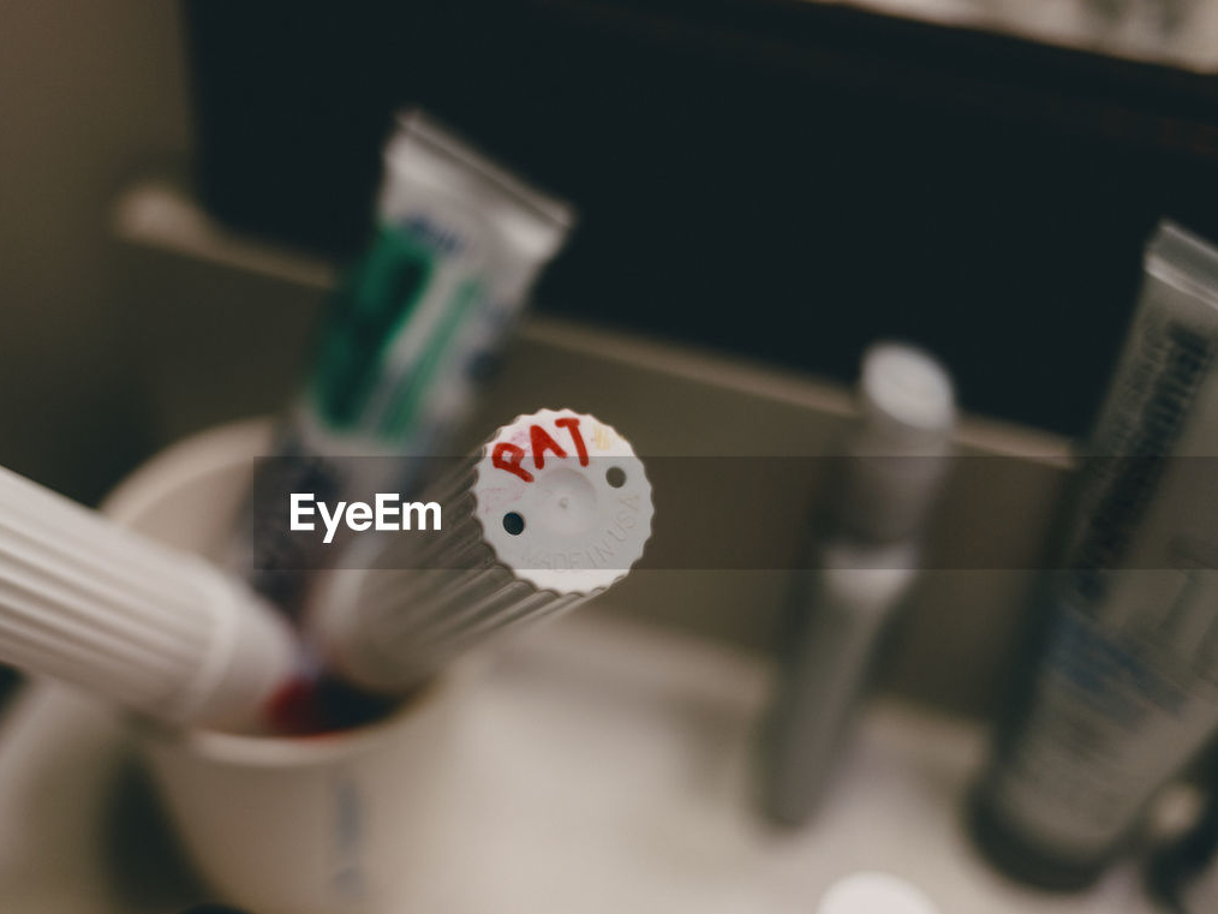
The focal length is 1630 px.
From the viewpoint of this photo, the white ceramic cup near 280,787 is 0.32 m away.
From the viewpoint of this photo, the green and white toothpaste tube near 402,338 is 0.34 m away.
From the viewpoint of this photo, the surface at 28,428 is 0.46 m away.
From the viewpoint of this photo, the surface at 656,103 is 0.35 m away.
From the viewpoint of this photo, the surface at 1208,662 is 0.32 m away.
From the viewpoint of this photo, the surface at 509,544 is 0.24 m away.
